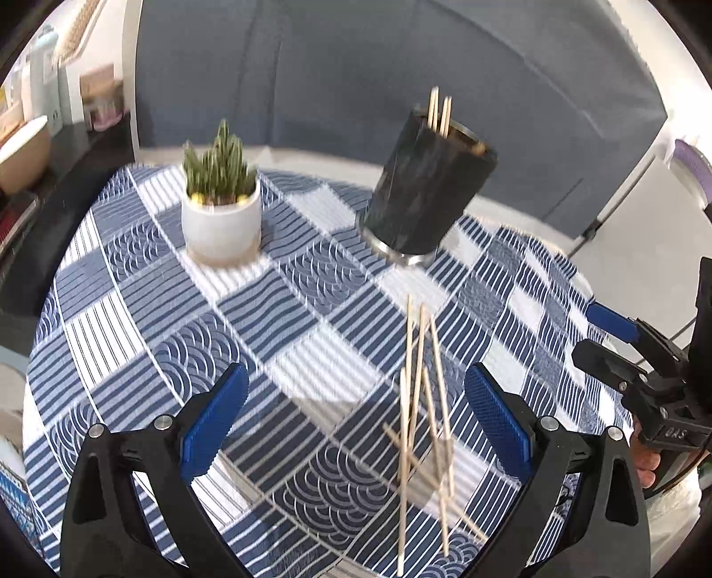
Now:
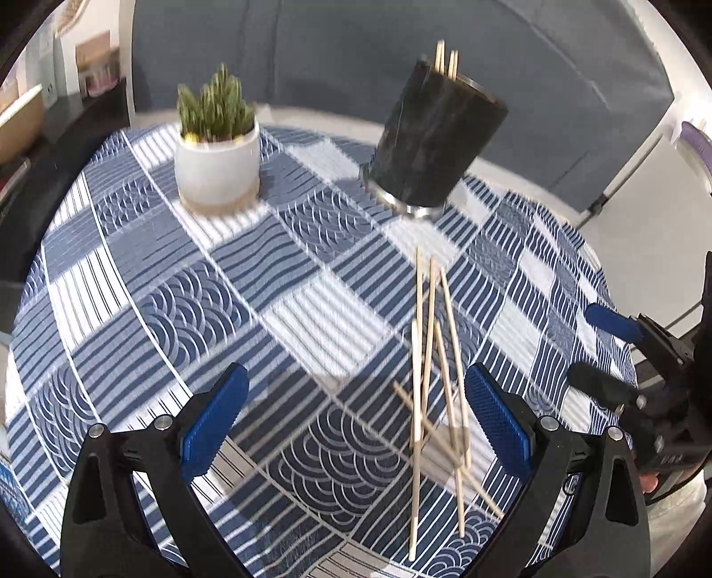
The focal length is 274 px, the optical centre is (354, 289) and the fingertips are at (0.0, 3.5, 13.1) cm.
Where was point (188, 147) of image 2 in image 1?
[194, 208]
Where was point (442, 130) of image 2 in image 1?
[433, 183]
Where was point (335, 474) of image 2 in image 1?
[332, 501]
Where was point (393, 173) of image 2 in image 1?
[387, 221]
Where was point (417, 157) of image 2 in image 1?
[410, 210]
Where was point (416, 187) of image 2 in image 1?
[409, 236]
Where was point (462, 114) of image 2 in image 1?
[452, 169]
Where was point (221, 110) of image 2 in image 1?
[224, 173]
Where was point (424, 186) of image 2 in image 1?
[416, 237]
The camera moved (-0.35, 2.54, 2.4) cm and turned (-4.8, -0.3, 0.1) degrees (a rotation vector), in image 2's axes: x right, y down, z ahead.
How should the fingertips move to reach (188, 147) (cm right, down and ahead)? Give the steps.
Same point in image 1: (194, 208)
Lens distortion: too large to triangulate
Estimated depth ≈ 15.5 cm
Right of the camera ≈ -12.4 cm
Down from the camera ≈ -10.6 cm
From the fingertips = (right, down, depth) − fingertips = (-12.4, -10.6, 15.5) − (0.0, 3.5, 13.1) = (-12.4, -14.1, 2.4) cm
Between the fingers? no
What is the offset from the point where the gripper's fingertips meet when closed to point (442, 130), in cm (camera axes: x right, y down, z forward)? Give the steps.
Same point in image 1: (433, 183)
Lens distortion: too large to triangulate
Estimated depth ≈ 21.3 cm
Right of the camera ≈ 8.1 cm
Down from the camera ≈ -14.8 cm
From the fingertips = (right, down, depth) − fingertips = (8.1, -14.8, 21.3) − (0.0, 3.5, 13.1) = (8.1, -18.3, 8.2) cm
Between the fingers? no
